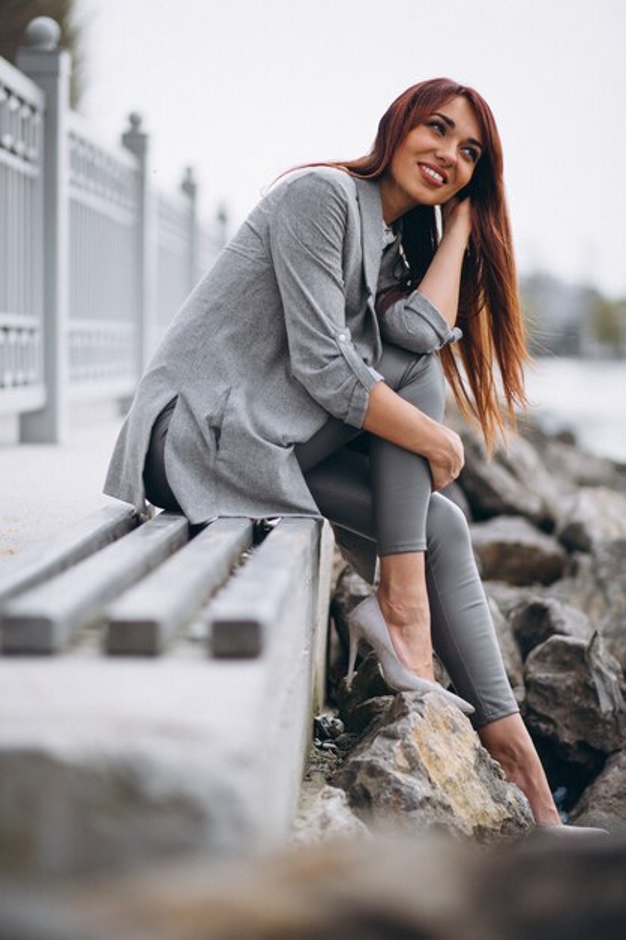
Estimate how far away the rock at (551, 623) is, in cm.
464.1
